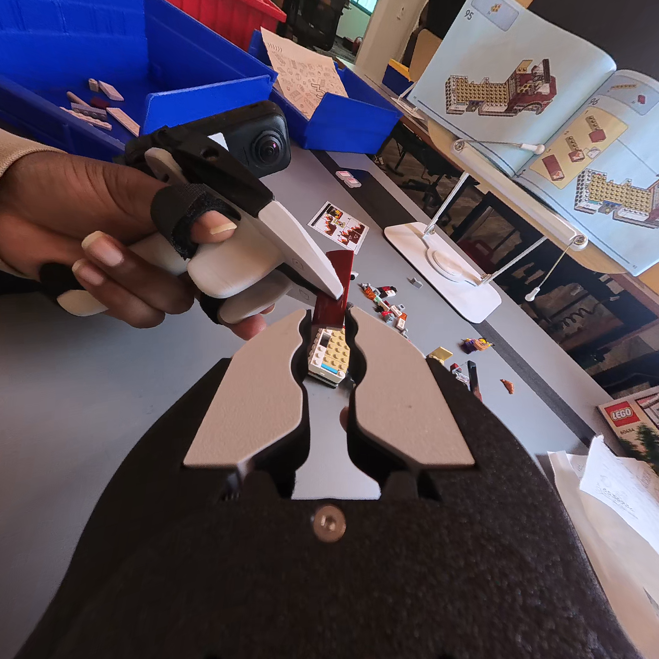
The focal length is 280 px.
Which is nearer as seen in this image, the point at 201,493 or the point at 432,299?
the point at 201,493

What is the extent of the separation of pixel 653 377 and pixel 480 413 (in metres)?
1.625

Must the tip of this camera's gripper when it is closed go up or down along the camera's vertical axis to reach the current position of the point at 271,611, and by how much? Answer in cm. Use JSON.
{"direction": "down", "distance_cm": 4.9}

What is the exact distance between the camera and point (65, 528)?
142mm

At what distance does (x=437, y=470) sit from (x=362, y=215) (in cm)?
48.7

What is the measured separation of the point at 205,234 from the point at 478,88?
0.419 metres

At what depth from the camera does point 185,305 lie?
16.5 cm

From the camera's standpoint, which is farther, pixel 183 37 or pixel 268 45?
pixel 268 45

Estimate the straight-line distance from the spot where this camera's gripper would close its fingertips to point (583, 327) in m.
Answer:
2.736

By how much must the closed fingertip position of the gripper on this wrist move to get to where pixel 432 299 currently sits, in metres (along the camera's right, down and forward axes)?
(0.159, -0.038, 0.280)

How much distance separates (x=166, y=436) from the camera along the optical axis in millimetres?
69

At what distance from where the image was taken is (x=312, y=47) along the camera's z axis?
3043 mm

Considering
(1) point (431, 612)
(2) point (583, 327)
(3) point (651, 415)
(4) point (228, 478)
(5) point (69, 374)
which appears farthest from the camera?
(2) point (583, 327)

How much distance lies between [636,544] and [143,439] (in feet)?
1.280

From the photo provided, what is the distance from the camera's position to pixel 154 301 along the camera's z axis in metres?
0.152

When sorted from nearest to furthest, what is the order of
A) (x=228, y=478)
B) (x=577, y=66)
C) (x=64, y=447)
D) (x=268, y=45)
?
(x=228, y=478) < (x=64, y=447) < (x=577, y=66) < (x=268, y=45)

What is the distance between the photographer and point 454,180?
11.514 ft

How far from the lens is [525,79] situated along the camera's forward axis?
322 mm

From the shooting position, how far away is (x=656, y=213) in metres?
0.306

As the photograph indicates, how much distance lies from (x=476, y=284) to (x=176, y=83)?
0.606 m

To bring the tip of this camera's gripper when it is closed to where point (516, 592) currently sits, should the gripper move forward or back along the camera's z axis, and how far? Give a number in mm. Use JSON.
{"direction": "back", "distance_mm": 102}

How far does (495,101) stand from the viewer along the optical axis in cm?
34.0

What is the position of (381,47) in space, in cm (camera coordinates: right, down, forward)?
(75.5, -406.4, 398.6)

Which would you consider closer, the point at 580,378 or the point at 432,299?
the point at 432,299

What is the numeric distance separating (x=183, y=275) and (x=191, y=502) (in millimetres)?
139

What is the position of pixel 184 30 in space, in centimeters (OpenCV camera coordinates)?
(-20.9, -43.3, 40.0)

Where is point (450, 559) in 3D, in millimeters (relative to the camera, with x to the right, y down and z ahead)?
(20, 38, 45)
